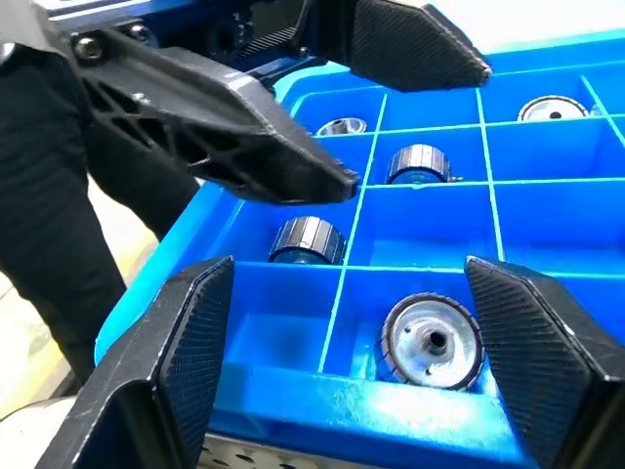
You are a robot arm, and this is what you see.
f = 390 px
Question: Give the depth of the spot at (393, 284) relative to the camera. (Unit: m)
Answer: About 0.142 m

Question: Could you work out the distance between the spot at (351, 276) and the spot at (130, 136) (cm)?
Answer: About 8.7 cm

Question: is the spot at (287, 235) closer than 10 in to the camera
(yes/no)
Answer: Yes

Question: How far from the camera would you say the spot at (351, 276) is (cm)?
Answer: About 14.5 cm

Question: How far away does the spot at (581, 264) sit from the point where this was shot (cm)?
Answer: About 15.4 cm

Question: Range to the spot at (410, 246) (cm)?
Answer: About 18.0 cm

